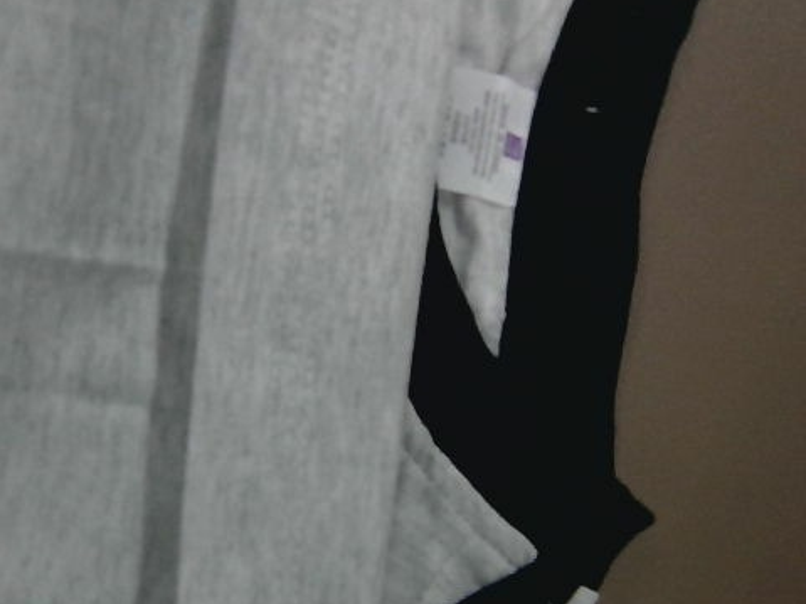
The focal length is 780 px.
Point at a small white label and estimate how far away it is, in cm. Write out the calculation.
Position in the image: (483, 133)
Opposite edges: (472, 198), (496, 74)
Size in the image = √((496 − 472)² + (198 − 74)²) = 126 px
Actual size ≈ 2.5 cm
Depth = focal length × actual size ÷ size in the image = 780 × 2.5 ÷ 126 = 15.5 cm
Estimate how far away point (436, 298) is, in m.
0.156
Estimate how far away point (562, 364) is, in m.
0.164
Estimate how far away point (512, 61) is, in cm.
15.8
